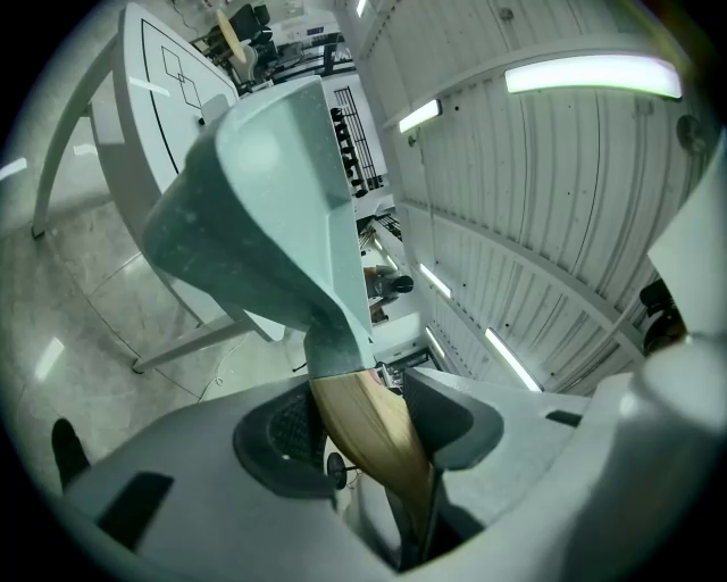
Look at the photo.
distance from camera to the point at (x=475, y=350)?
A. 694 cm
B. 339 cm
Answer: B
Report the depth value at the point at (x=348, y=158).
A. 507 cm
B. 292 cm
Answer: B
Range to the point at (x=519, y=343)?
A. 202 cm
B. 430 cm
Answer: A
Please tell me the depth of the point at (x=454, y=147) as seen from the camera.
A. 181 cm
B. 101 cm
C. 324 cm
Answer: A
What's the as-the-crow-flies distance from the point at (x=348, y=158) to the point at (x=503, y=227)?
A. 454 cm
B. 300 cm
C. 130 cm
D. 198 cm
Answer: B
